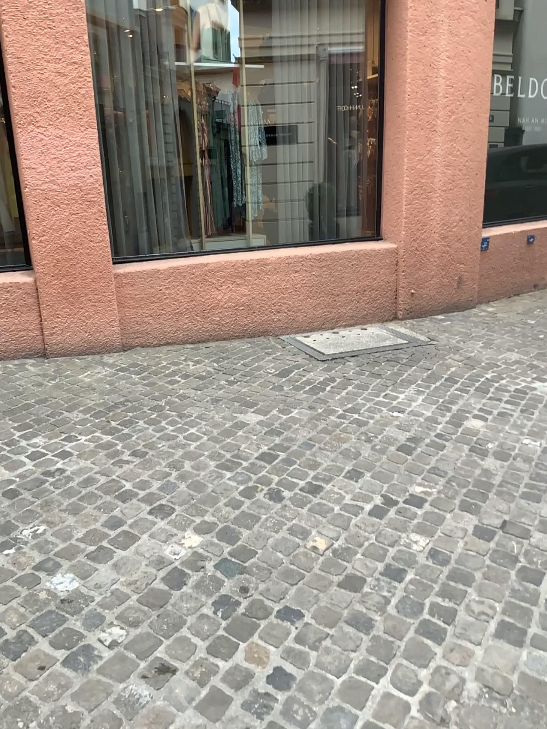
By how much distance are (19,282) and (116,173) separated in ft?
3.86

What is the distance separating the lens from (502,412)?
11.6 ft

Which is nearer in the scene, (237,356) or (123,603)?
(123,603)

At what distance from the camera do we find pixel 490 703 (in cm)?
177

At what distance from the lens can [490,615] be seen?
6.81 feet

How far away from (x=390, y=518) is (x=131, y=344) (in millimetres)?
2608

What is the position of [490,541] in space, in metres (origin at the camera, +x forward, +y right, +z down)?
(2.44, 0.84, 0.69)

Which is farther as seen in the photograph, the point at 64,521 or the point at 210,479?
the point at 210,479

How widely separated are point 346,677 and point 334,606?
281 millimetres

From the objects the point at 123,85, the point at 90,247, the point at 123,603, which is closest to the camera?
the point at 123,603

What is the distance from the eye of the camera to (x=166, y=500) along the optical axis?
2.62 m

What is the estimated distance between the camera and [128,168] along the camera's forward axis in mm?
4818

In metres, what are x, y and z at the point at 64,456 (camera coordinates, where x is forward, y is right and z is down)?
(2.95, -0.99, 0.43)

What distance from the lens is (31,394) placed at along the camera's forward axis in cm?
363

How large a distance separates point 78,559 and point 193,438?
100cm

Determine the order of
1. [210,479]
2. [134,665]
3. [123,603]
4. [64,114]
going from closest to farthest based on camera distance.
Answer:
1. [134,665]
2. [123,603]
3. [210,479]
4. [64,114]

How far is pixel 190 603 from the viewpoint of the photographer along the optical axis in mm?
2073

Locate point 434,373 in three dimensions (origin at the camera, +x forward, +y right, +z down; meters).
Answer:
(4.07, 1.05, 0.06)

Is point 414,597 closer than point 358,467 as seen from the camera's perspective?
Yes

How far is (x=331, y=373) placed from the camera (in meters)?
4.03

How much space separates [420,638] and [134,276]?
3275 millimetres

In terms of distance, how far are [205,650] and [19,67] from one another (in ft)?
12.0

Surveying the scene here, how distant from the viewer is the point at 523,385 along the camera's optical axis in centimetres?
390
